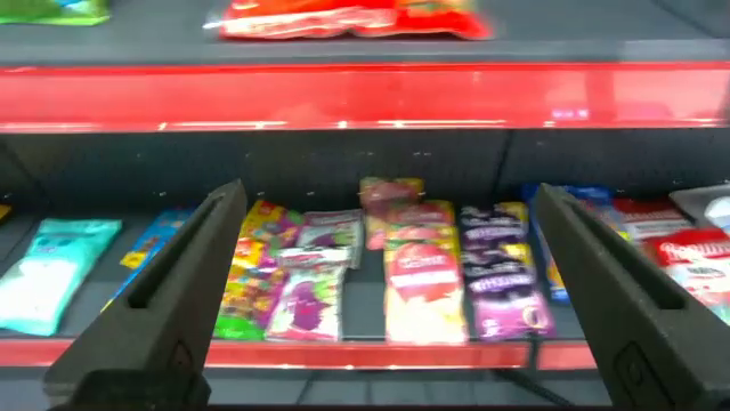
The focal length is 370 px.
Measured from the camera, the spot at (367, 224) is 67.7 centimeters away.
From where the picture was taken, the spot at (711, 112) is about 23.8 centimeters away.
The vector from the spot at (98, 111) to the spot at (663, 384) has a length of 31.1 centimeters.
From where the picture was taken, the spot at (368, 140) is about 63.5 centimeters away.
